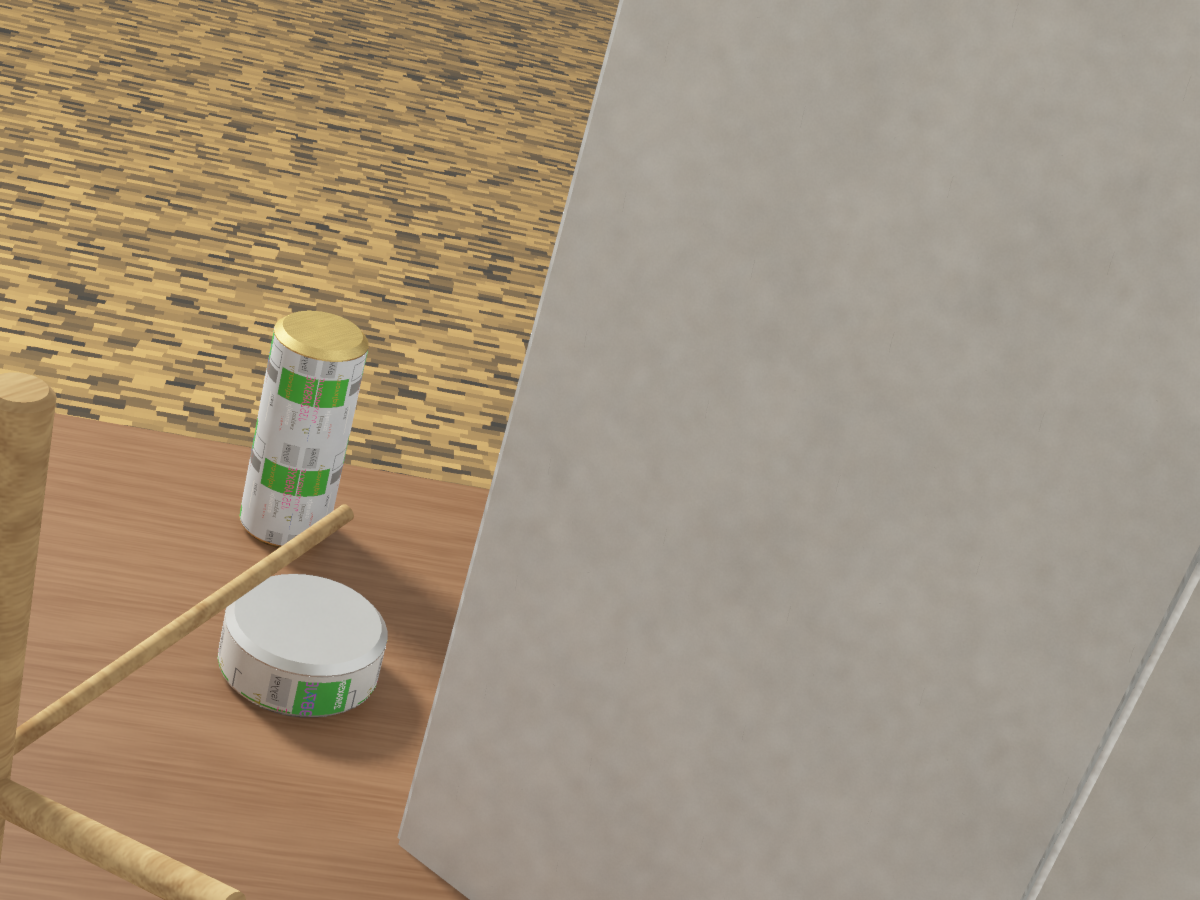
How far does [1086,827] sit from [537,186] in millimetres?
3386

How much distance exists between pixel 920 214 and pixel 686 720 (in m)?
0.238

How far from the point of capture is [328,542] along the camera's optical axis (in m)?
1.055

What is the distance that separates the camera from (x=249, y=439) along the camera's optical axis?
2725 mm

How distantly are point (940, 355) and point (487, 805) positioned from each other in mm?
323

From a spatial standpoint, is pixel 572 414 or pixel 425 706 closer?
pixel 572 414

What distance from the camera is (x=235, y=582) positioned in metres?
0.573

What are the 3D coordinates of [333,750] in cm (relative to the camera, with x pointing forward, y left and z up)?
(89.9, 13.5, -15.2)

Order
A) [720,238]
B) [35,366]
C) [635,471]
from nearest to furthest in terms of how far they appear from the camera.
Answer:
[720,238] < [635,471] < [35,366]

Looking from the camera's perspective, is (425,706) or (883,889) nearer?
(883,889)

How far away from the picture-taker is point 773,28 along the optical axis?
61.9 centimetres

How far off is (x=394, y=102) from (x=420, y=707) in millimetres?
3353

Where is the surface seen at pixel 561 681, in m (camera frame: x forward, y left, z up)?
(0.762, 0.016, -0.099)

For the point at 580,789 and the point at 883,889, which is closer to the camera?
the point at 883,889

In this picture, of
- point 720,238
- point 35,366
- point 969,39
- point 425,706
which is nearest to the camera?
point 969,39

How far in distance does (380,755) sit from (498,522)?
0.204 meters

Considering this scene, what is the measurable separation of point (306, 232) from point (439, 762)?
8.846ft

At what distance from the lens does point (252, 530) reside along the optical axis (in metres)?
1.033

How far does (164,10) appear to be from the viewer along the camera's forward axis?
4278 mm

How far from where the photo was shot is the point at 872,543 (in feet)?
2.140

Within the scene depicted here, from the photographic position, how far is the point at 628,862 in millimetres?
768

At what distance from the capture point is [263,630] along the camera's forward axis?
911 mm

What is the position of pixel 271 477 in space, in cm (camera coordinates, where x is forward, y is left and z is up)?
(101.2, 18.7, -1.6)
